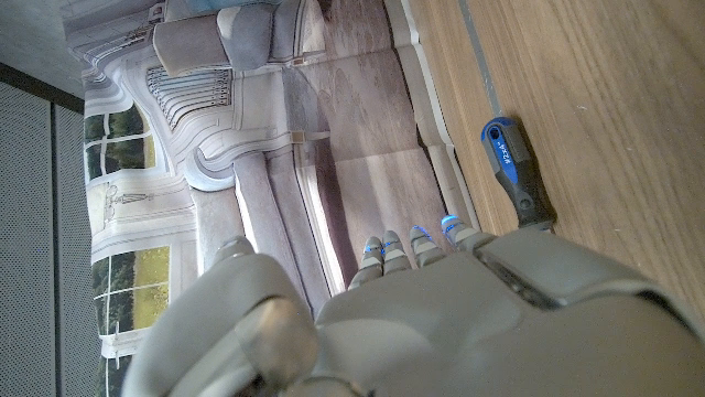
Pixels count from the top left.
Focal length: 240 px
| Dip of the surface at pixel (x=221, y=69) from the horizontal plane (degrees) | 82° |
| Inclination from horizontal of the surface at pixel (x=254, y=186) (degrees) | 74° |
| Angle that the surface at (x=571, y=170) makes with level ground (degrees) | 0° |
